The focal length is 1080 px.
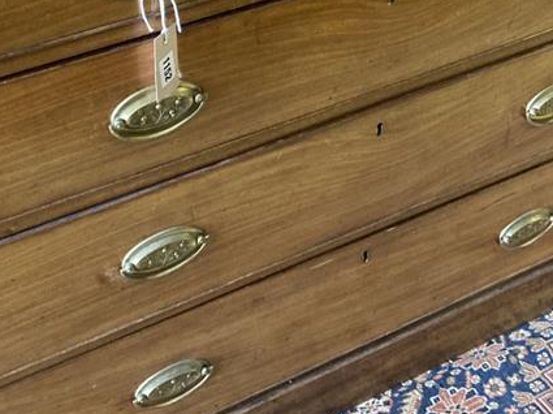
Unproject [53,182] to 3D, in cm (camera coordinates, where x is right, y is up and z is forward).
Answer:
(-22, 2, 107)

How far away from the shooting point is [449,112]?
1347mm

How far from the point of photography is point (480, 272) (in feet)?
5.30

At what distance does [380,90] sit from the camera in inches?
49.4

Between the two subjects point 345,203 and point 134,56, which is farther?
point 345,203

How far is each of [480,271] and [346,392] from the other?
27cm

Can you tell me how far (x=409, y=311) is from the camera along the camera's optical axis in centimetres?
157

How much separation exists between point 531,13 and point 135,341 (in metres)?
0.62

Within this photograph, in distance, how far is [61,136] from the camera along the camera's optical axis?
104cm

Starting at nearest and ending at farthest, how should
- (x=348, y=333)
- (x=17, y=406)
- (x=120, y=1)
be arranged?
(x=120, y=1), (x=17, y=406), (x=348, y=333)

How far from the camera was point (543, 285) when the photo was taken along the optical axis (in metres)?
1.71

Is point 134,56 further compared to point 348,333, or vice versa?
point 348,333

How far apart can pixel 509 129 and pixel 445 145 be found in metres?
0.11

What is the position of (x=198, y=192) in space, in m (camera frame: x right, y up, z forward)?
(-0.09, 0.02, 1.19)

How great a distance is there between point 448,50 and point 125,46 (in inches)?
17.1

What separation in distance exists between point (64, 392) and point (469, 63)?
2.03 ft

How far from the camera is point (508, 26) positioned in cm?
131

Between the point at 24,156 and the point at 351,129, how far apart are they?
0.41 metres

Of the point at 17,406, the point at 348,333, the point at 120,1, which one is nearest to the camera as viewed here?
the point at 120,1

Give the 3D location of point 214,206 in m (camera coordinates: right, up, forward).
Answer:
(-0.07, 0.00, 1.21)

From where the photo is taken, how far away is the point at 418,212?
1.44 metres

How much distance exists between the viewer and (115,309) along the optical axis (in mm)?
1223

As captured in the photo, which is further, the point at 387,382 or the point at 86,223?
the point at 387,382
